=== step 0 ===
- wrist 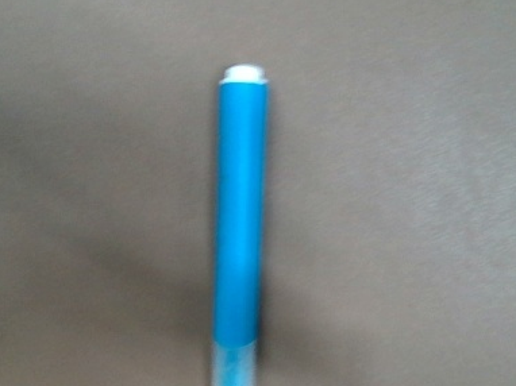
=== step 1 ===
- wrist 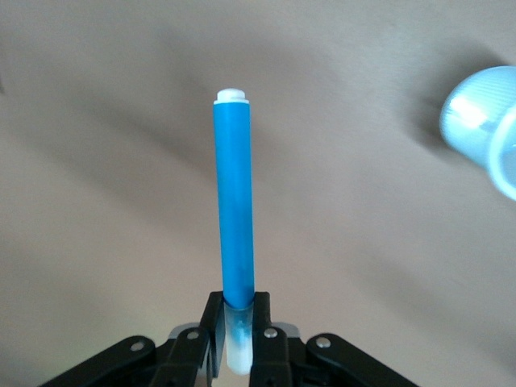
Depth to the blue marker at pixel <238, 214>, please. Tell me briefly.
Depth: 0.138 meters.
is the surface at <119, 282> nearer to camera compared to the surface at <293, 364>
no
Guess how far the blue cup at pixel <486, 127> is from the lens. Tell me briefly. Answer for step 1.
Maybe 0.222 meters.
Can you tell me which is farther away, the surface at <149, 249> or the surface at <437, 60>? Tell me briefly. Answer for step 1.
Probably the surface at <149, 249>.
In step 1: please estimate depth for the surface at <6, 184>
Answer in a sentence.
It's roughly 0.400 meters from the lens.
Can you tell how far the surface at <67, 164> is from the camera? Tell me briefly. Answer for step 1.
Somewhere near 0.373 meters.
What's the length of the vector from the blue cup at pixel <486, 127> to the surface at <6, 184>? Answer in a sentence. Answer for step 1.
I'd say 0.523 meters.
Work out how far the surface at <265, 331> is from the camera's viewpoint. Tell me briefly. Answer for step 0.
Around 0.195 meters.
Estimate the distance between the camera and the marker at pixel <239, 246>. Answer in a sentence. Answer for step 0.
It's about 0.180 meters away.
